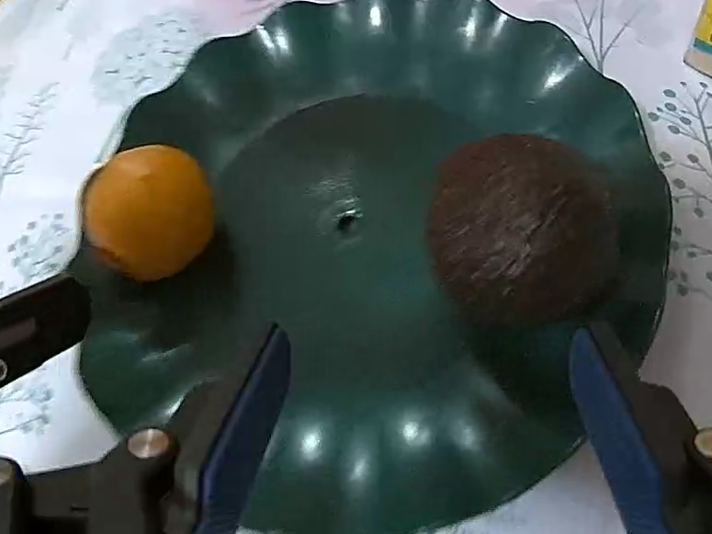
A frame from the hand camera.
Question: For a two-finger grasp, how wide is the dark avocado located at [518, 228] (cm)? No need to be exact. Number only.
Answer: 6

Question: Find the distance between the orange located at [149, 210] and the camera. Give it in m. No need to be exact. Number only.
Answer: 0.19

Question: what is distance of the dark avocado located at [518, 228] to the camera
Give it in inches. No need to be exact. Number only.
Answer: 6

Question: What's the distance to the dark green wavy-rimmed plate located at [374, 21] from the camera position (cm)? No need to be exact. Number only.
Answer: 26

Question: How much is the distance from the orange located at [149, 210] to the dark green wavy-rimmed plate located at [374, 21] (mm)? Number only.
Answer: 140

